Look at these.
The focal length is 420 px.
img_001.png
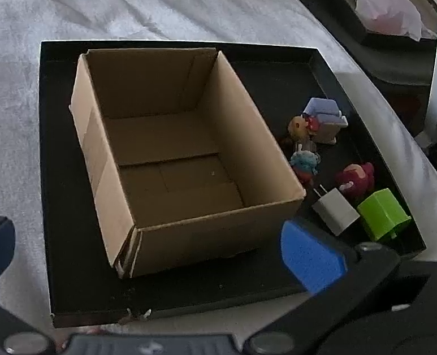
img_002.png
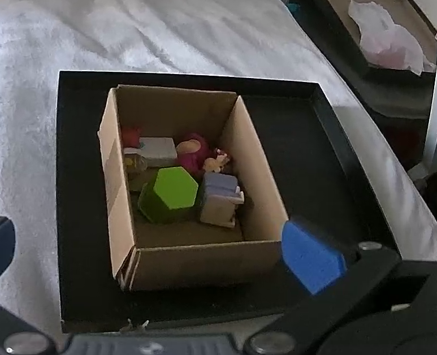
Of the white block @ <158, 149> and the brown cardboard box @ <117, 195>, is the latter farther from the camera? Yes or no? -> No.
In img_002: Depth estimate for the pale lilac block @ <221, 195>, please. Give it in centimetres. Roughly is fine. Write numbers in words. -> Forty-six centimetres.
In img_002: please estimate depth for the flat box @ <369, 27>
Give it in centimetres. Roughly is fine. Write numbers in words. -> Ninety centimetres.
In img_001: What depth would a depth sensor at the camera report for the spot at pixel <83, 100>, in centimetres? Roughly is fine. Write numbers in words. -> Thirty-nine centimetres.
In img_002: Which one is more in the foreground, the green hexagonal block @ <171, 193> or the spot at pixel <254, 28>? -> The green hexagonal block @ <171, 193>.
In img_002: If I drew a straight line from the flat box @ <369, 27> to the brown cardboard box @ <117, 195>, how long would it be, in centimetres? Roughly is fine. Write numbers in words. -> Seventy-eight centimetres.
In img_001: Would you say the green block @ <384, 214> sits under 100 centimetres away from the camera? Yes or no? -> Yes.
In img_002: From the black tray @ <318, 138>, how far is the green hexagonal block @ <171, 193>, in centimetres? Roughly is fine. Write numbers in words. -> Thirty-one centimetres.
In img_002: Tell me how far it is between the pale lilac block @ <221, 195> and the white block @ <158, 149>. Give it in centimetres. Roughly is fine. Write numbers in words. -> Ten centimetres.
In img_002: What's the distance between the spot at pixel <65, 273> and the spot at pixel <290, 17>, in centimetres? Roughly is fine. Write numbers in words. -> Seventy-six centimetres.
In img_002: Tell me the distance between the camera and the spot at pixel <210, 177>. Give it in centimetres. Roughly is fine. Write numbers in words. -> Forty-eight centimetres.
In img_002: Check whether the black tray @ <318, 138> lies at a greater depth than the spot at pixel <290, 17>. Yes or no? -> No.
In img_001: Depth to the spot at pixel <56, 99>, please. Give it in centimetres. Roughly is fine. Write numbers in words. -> Forty-seven centimetres.
